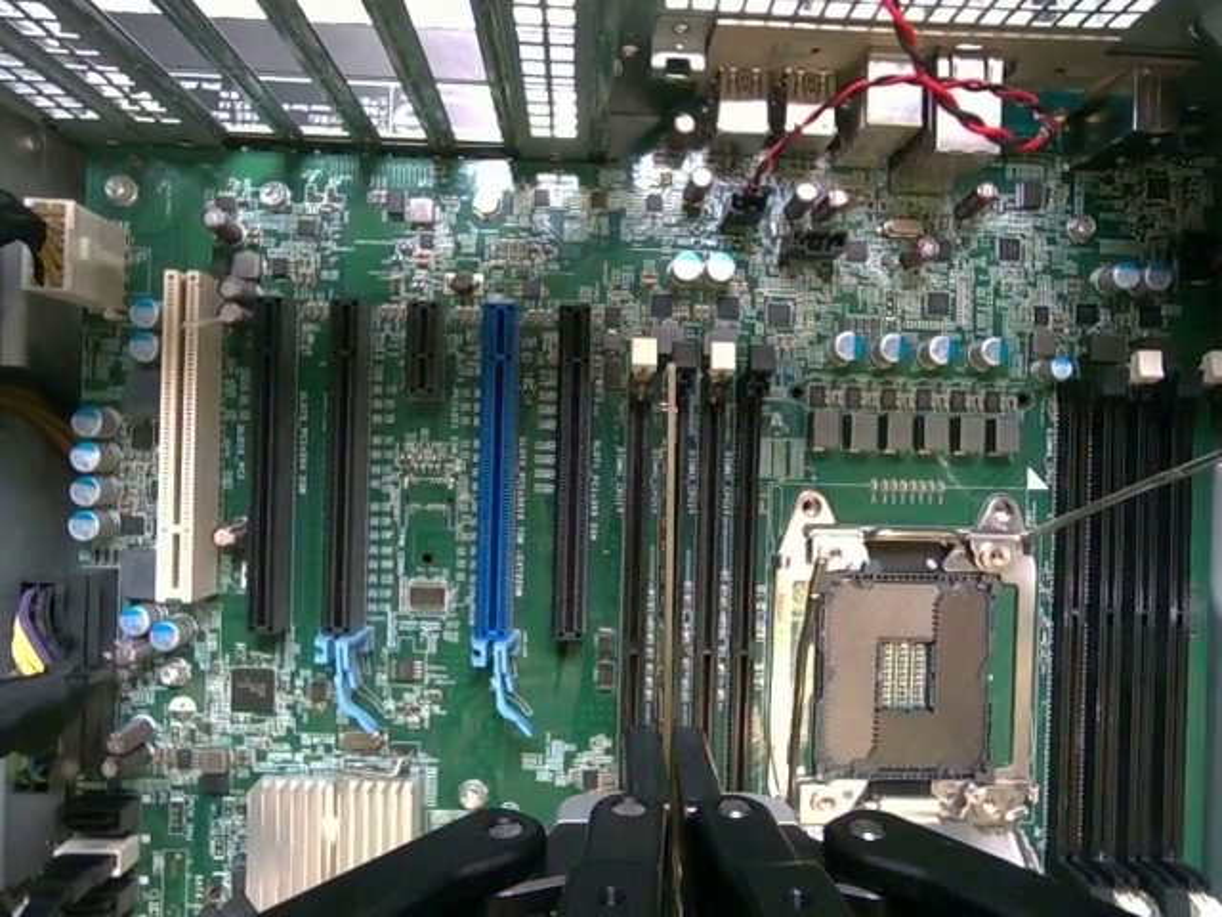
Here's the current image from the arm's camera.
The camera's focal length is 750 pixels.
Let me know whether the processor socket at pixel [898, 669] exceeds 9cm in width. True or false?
False
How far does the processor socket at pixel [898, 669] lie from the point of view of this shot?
Approx. 21.6cm
